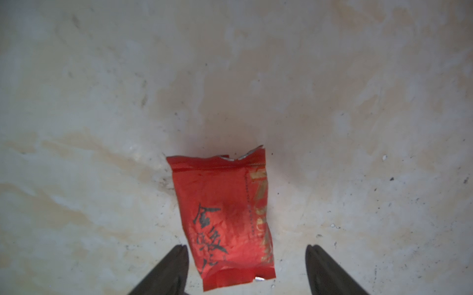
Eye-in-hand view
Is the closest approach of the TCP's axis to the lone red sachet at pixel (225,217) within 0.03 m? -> Yep
